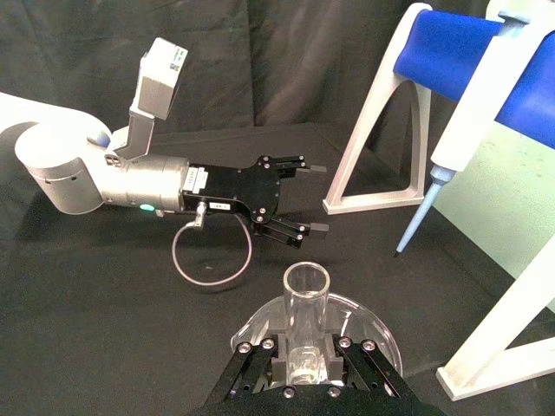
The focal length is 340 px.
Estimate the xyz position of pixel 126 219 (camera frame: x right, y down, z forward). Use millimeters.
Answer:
(-214, 16, 483)

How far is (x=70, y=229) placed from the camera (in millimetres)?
462

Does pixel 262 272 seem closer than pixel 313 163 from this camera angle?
Yes

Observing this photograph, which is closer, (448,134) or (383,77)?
(448,134)

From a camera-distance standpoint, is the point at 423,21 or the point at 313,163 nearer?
the point at 423,21

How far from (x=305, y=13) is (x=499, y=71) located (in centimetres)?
51.3

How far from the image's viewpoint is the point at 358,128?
1.459 ft

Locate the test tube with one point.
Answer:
(305, 291)

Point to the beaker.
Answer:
[368, 321]

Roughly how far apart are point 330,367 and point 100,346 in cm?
27.3

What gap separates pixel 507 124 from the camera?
0.266m

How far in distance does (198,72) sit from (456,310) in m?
0.613

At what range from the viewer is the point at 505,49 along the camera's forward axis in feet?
0.798

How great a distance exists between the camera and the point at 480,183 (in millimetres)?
795

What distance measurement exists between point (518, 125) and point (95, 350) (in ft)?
1.347

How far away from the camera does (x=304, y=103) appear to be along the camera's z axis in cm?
77.4

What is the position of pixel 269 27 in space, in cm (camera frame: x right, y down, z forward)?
(-1.4, -35.6, 66.6)

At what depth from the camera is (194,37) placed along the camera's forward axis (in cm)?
64.7

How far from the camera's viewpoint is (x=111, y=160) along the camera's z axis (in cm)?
31.3
